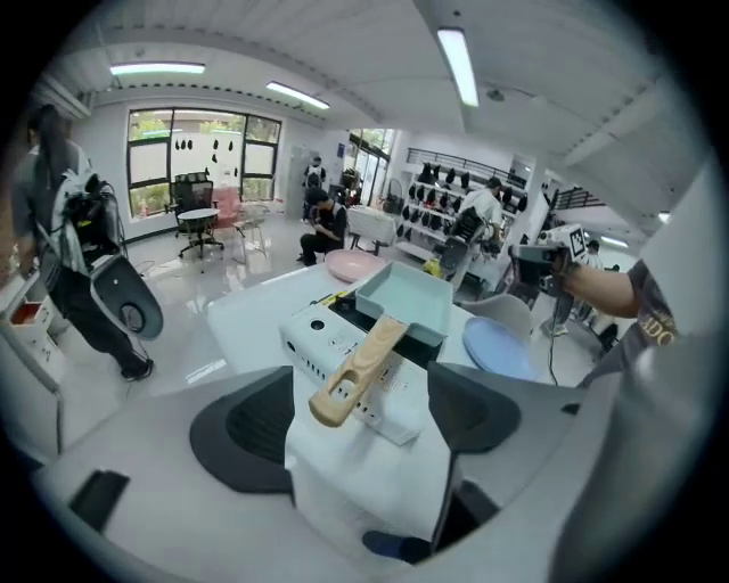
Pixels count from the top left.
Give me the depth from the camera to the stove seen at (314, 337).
The stove seen at (314, 337) sits about 0.27 meters away.
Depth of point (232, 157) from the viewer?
Somewhere near 2.91 meters.
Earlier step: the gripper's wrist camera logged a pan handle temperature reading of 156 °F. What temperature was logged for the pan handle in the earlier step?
The logged pan handle temperature was 156 °F.
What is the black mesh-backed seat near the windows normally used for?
It is normally used for sitting on, such as when working at a desk.
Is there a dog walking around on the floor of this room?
No, there isn't.
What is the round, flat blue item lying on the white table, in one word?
Plate
